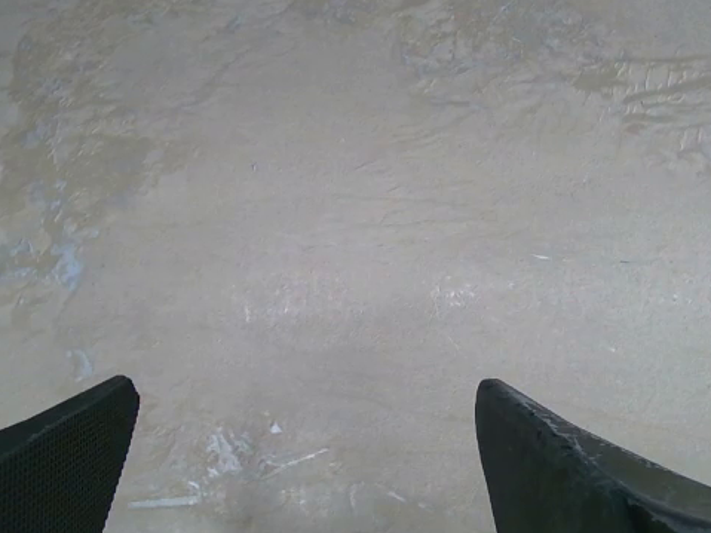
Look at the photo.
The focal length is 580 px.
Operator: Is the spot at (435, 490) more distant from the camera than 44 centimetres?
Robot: No.
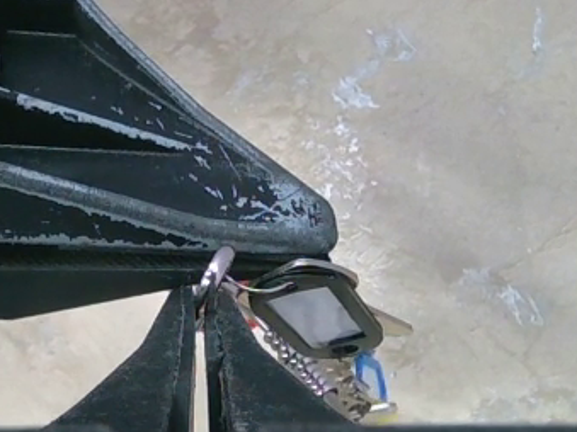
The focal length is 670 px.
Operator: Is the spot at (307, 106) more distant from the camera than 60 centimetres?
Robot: No.
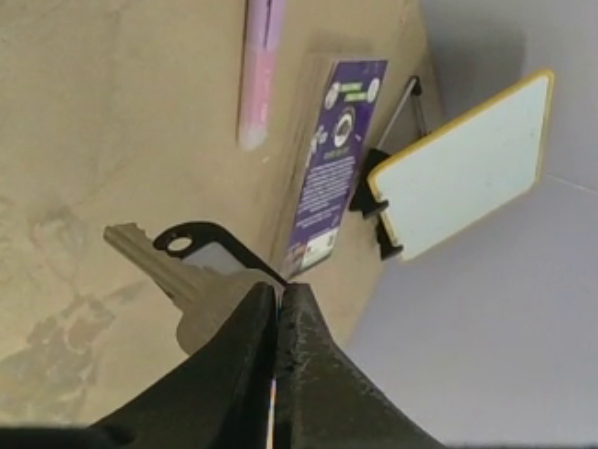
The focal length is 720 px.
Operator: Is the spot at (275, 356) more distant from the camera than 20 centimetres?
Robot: No.
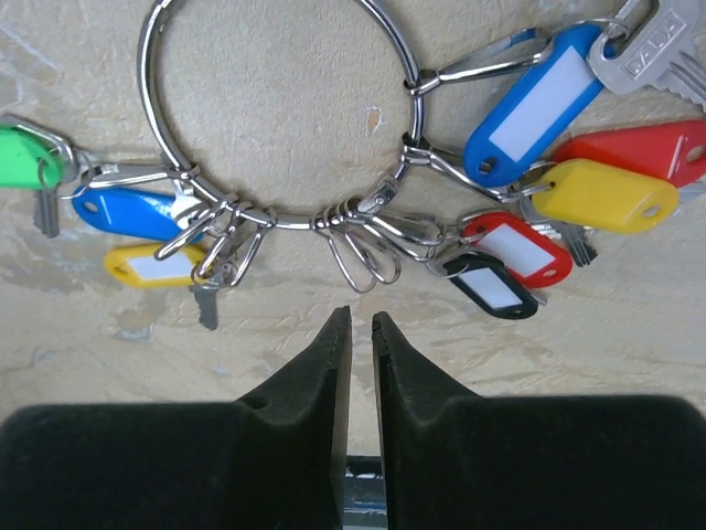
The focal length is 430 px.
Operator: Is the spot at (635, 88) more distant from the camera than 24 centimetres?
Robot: No.
